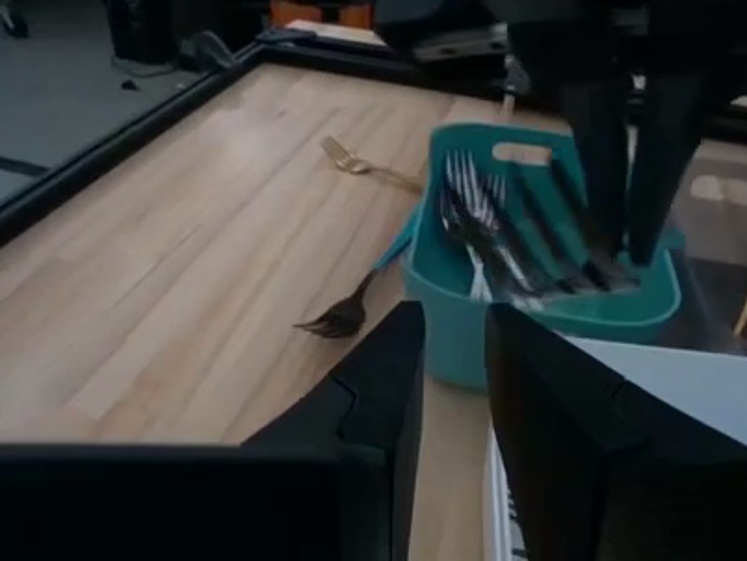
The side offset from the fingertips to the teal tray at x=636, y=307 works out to 126 millimetres right.
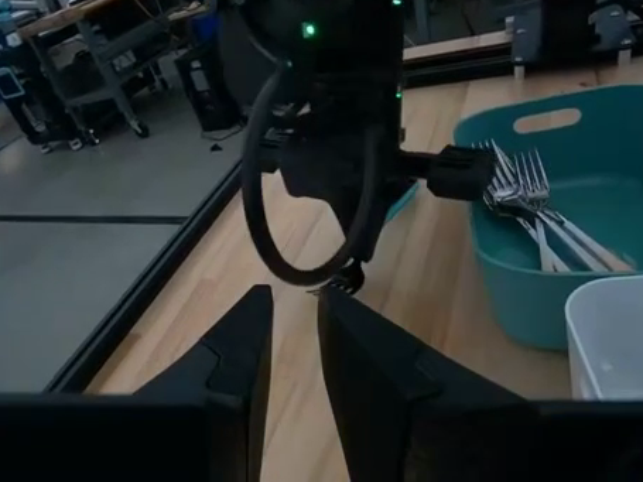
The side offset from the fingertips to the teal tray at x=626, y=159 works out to 291 millimetres right.
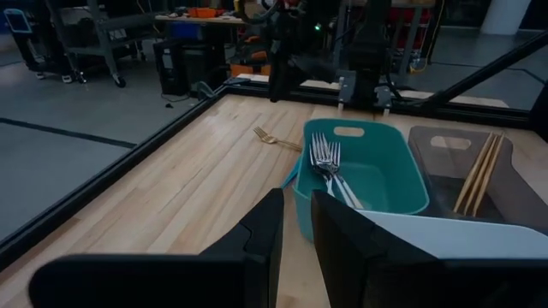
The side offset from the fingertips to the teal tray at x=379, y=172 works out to 159 millimetres right.
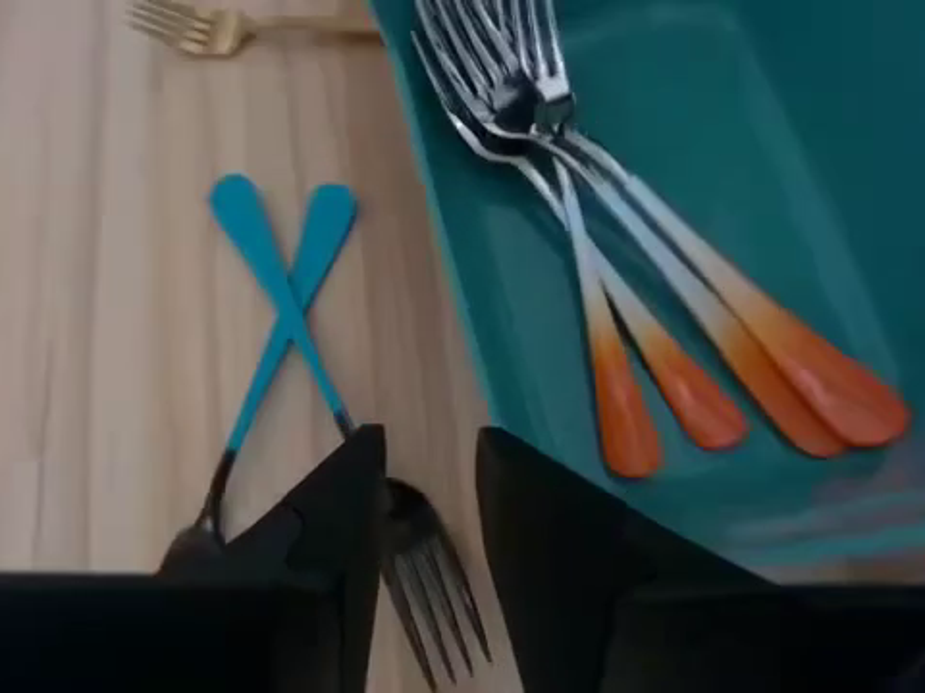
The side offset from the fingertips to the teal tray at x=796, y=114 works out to 134 millimetres right.
